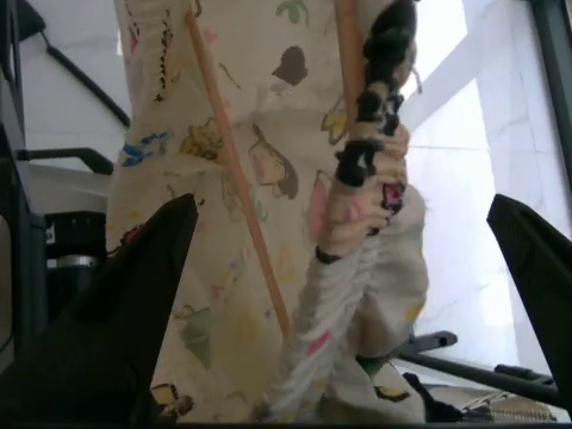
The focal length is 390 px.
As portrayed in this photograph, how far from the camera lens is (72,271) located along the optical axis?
67.3 centimetres

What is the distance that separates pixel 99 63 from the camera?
3.597 feet

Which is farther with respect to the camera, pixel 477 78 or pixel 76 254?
pixel 477 78

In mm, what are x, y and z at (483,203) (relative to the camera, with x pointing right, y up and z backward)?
(588, 34, -1113)

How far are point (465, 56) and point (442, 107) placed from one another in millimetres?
225

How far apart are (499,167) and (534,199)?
144 millimetres

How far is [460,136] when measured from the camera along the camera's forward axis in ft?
3.84

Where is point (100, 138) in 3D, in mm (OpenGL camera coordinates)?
(-478, 196, -1029)

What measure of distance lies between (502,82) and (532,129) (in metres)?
0.18

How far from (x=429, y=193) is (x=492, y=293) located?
0.34m

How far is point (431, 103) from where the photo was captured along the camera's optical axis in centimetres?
119.1

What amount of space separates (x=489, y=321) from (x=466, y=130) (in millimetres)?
581

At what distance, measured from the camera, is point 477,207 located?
110.7 cm

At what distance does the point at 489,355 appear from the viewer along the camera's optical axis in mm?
1027

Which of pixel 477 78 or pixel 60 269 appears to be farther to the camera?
pixel 477 78

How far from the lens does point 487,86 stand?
4.051 ft

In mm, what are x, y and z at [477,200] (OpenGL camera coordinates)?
(575, 42, -1123)

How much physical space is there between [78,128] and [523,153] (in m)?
1.31

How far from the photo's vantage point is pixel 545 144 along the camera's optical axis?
121.1 centimetres

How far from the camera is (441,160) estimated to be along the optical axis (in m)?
1.14
